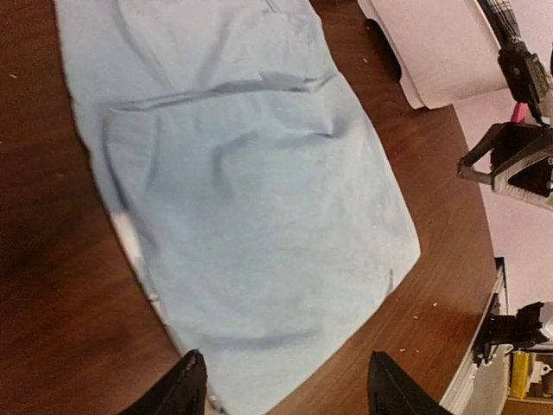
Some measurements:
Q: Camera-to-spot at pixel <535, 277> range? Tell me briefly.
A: 57.9cm.
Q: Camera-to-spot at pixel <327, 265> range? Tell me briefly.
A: 24.7cm.
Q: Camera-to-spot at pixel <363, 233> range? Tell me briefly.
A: 27.9cm.
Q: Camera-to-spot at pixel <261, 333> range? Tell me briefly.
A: 20.2cm.
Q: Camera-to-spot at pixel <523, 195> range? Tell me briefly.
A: 18.3cm.
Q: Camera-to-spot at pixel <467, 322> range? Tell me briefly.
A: 44.8cm.
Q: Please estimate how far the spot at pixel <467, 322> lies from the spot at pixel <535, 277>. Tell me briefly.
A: Looks like 37.0cm.
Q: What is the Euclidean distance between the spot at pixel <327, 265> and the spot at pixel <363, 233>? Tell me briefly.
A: About 5.8cm, straight-line.
